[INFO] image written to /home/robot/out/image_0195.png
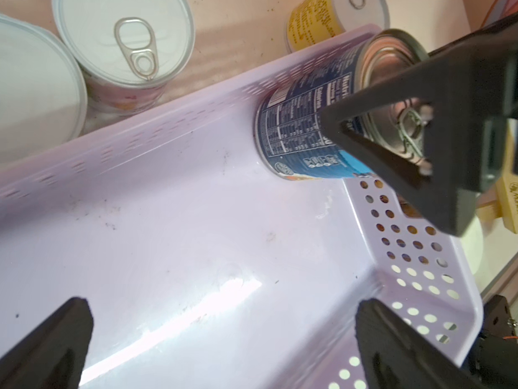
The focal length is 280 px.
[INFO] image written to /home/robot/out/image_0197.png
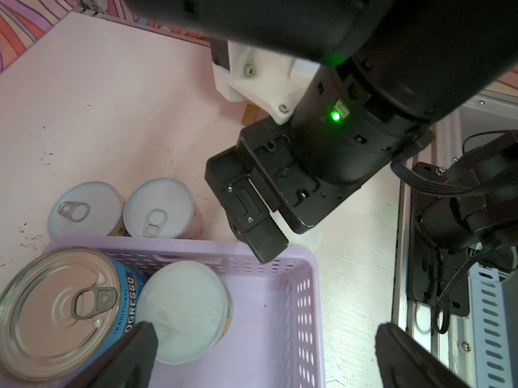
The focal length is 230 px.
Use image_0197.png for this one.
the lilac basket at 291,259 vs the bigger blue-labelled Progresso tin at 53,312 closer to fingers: lilac basket
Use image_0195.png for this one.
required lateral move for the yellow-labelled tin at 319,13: right
